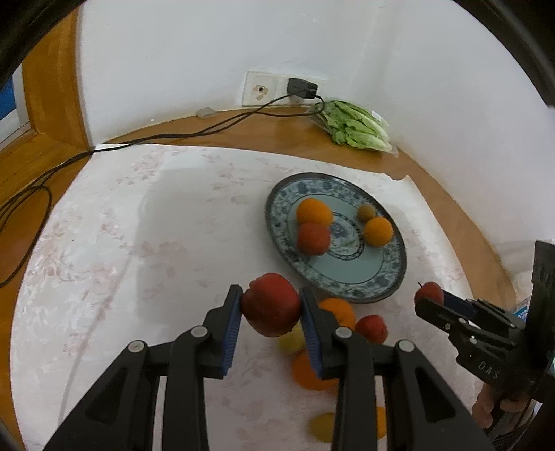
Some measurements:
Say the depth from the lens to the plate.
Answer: Looks like 9.0 inches.
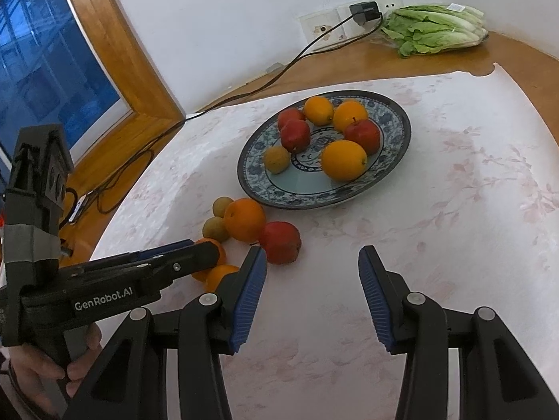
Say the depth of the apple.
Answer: Looks like 6.4 inches.
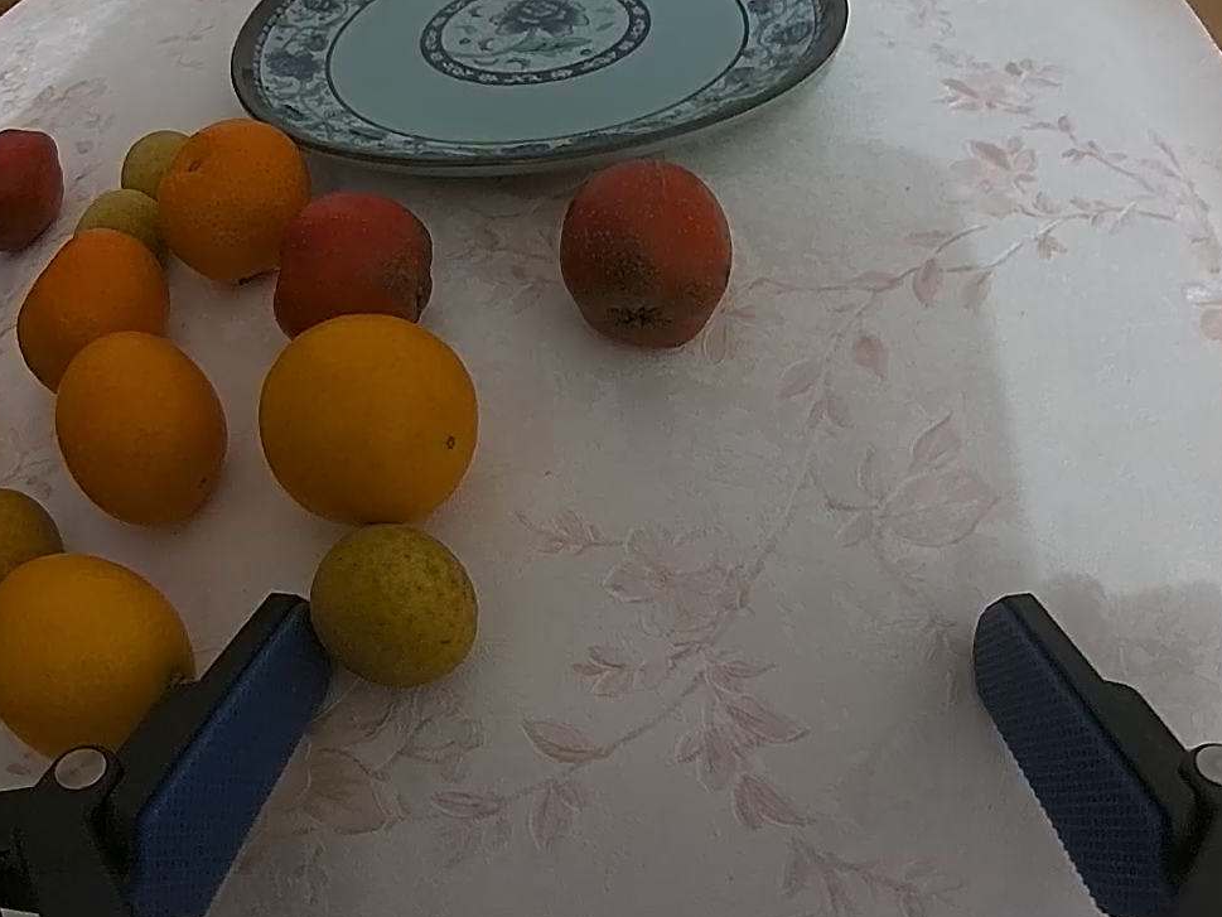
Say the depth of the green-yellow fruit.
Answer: Looks like 3.9 inches.
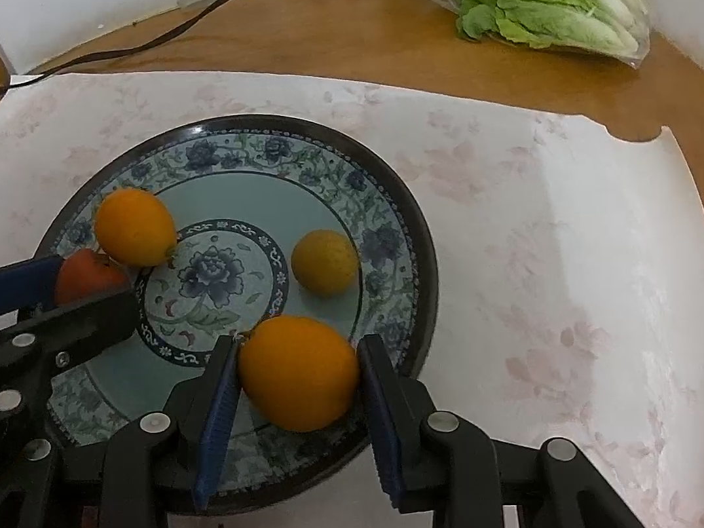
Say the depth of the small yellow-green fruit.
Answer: Looks like 5.6 inches.
